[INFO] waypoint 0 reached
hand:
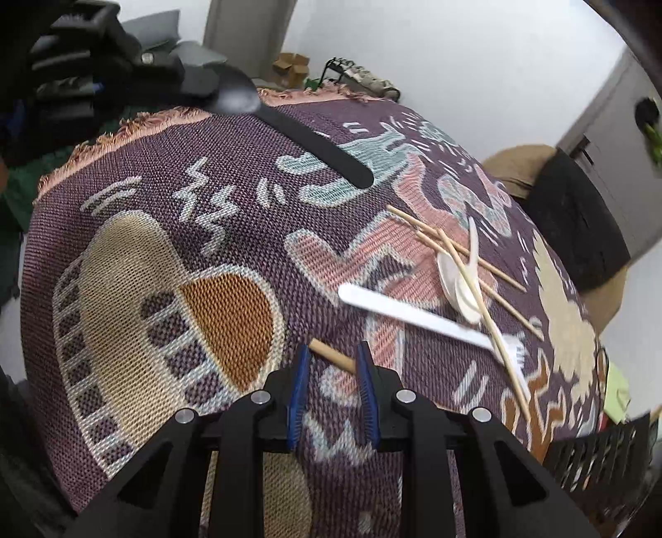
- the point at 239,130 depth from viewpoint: 20.6 cm
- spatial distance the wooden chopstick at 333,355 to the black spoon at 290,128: 11.5 cm
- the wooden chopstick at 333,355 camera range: 12.9 cm
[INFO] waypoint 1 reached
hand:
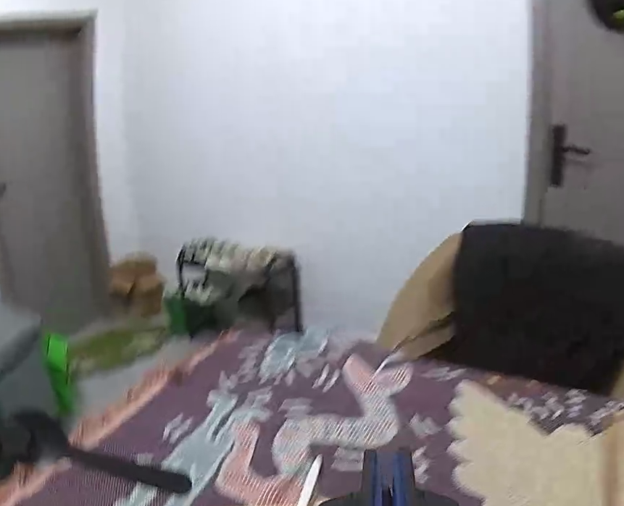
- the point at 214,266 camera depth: 213.3 cm
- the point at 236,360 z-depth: 62.8 cm
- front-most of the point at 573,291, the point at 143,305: the point at 573,291
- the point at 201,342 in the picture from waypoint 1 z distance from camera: 235.1 cm
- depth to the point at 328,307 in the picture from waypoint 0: 14.7 cm
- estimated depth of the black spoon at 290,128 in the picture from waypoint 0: 10.4 cm
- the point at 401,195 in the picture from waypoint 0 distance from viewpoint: 22.6 cm
